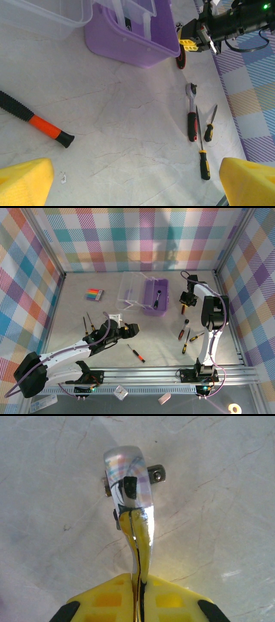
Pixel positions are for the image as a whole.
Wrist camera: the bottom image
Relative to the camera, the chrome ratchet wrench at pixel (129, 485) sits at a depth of 6.7 centimeters.
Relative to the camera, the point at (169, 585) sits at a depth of 7.5 centimeters.
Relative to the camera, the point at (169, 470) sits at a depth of 7.6 centimeters.
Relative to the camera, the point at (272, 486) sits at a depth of 7.1 centimeters.
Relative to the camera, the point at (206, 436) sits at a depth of 7.0 centimeters.
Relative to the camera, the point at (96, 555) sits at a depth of 9.5 centimeters.
